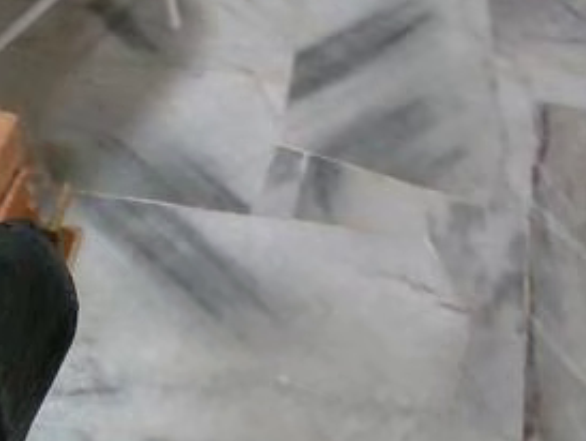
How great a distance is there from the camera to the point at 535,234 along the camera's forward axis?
1.14m

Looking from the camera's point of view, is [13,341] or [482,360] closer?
[13,341]

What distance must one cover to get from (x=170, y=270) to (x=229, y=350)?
0.13 m

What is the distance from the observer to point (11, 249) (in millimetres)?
88

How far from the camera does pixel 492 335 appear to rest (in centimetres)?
102.4

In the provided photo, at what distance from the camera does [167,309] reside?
38.95 inches

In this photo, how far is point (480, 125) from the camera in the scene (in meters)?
1.26

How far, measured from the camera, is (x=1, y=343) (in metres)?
0.08

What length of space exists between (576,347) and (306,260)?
332 millimetres

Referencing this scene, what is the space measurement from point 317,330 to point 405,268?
0.486ft

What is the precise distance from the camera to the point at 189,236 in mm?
1062

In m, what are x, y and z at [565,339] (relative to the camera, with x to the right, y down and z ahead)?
(0.321, 0.140, 1.036)

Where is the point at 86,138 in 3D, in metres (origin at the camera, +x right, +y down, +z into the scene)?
(-0.276, -0.109, 1.148)

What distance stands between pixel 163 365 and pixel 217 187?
0.887 ft

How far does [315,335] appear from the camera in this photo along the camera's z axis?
3.261ft

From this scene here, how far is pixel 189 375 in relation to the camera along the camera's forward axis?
0.94 meters

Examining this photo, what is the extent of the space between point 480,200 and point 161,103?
45.7 cm

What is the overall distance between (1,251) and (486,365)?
95.8cm

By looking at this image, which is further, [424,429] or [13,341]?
[424,429]

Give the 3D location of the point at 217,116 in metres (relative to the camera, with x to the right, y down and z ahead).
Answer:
(-0.107, -0.144, 1.204)
